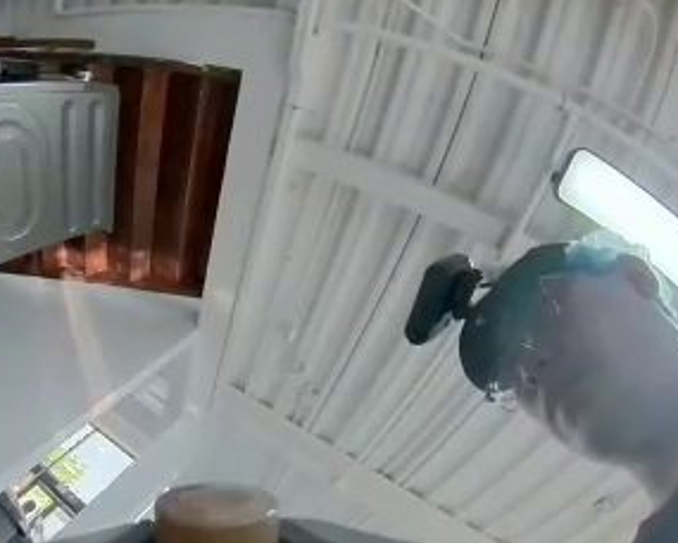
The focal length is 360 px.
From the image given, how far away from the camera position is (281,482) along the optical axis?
2.547 m

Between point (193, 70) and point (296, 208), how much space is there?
0.810 m

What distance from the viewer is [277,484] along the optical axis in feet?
8.456

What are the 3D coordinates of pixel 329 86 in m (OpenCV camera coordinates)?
(-0.009, -0.829, 1.623)

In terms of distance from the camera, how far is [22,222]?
2.376 ft

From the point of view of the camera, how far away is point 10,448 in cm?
86.6

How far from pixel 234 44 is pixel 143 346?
5.000 feet

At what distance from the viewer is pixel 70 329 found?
153.3 centimetres

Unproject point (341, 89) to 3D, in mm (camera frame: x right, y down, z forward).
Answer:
(42, -808, 1615)

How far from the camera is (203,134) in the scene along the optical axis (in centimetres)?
164.7

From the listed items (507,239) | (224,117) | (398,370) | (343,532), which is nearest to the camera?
(343,532)

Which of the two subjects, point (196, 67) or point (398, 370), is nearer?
point (196, 67)

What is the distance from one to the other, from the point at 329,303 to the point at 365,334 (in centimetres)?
25.3

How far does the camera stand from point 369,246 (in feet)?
5.940

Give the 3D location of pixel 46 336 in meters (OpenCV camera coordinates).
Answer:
(-1.494, 0.286, 1.422)

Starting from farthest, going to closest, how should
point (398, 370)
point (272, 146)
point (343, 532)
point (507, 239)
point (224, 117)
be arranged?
point (398, 370)
point (224, 117)
point (272, 146)
point (507, 239)
point (343, 532)

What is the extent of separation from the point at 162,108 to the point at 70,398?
147.3 cm

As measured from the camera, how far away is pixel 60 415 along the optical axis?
1103 mm

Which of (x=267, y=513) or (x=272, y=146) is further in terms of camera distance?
(x=272, y=146)

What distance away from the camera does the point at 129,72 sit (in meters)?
1.423

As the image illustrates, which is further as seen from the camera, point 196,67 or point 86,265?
point 86,265

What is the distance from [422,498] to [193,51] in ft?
9.395

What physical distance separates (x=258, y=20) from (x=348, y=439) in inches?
91.04
